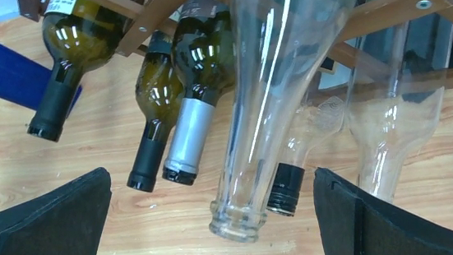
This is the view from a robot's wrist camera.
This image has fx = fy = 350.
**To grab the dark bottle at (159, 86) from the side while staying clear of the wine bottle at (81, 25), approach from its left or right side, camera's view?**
right

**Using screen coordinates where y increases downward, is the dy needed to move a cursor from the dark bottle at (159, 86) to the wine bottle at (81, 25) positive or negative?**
negative

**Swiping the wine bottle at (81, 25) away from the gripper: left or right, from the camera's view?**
left

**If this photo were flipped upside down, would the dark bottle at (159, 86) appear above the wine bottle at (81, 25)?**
yes

